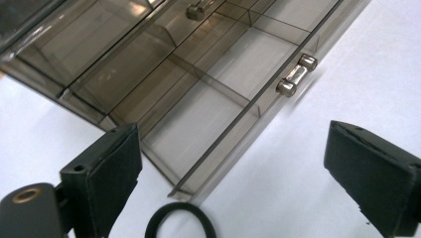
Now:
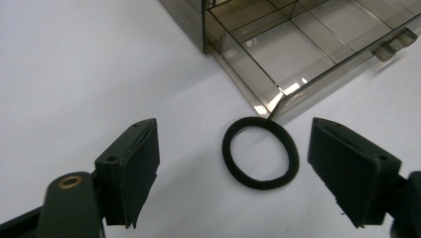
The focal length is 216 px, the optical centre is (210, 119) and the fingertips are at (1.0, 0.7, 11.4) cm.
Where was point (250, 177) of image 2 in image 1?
out of view
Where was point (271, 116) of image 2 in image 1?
[191, 198]
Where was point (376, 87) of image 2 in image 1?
[295, 124]
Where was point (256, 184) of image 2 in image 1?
out of view
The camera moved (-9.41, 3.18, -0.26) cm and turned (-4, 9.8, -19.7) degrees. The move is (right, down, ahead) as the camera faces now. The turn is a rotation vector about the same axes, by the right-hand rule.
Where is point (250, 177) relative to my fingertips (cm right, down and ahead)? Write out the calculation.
Match in image 1: out of view, so can't triangulate
Depth ≈ 13.0 cm
Right of the camera = (x - centre x) · depth / focal length = (250 - 210) · 13.0 / 216 = 2.4 cm
Down from the camera = (y - centre y) · depth / focal length = (177 - 119) · 13.0 / 216 = 3.5 cm
From the fingertips = (right, down, depth) - fingertips = (2.4, 3.5, 13.0) - (1.0, 0.7, 11.4) = (1.4, 2.8, 1.6) cm
Is that point where the fingertips would close? no
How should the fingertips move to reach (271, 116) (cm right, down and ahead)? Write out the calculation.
Match in image 1: (191, 198)
Lens distortion: small
Corrected for the turn = (191, 198) rotated by (4, -9.8, 19.7) degrees = (131, 167)
Shift in x = 131 - 271 = -140 px
Pixels from centre = 131 - 210 = -79 px
Depth = (focal length · move right - pixels from centre · move ahead) / shift = (216 · (-9.41) - (-79) · (-0.26)) / (-140) = (-2032.56 - 20.54) / (-140) = -2053.1 / (-140) = 14.7 cm
Right of the camera = (x - centre x) · depth / focal length = (271 - 210) · 14.7 / 216 = 4.2 cm
Down from the camera = (y - centre y) · depth / focal length = (116 - 119) · 14.7 / 216 = -0.2 cm
From the fingertips = (right, down, depth) - fingertips = (4.2, -0.2, 14.7) - (1.0, 0.7, 11.4) = (3.2, -0.9, 3.3) cm
Is that point where the fingertips would close? no
